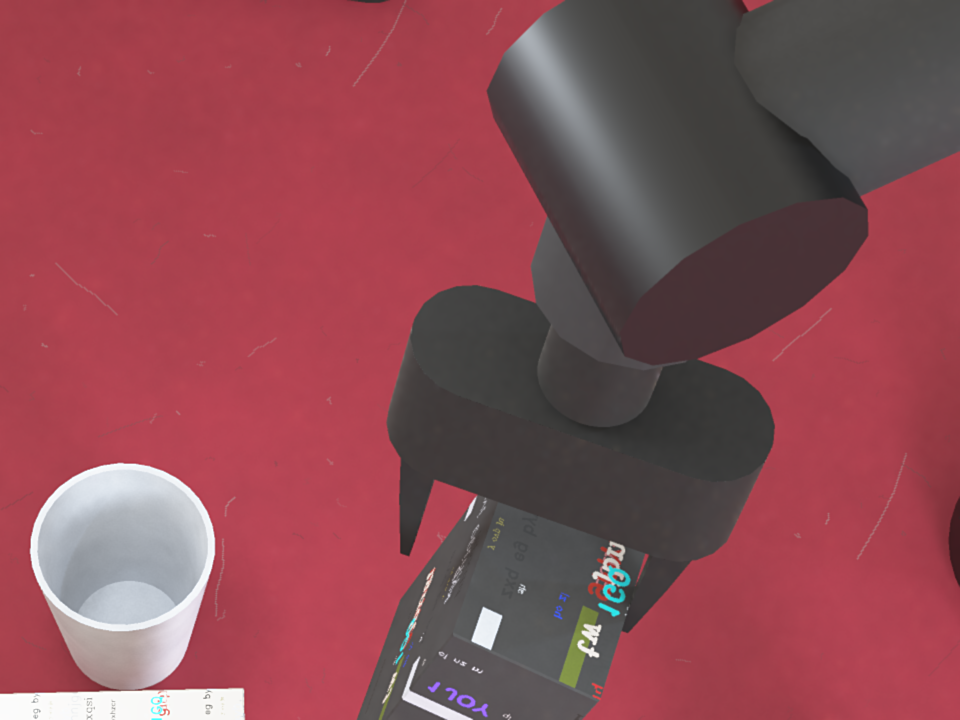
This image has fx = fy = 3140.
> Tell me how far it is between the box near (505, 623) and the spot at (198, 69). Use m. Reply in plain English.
roughly 0.56 m
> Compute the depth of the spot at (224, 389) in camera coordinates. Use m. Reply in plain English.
The spot at (224, 389) sits about 1.59 m away.
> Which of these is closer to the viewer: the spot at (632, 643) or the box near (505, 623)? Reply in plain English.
the box near (505, 623)
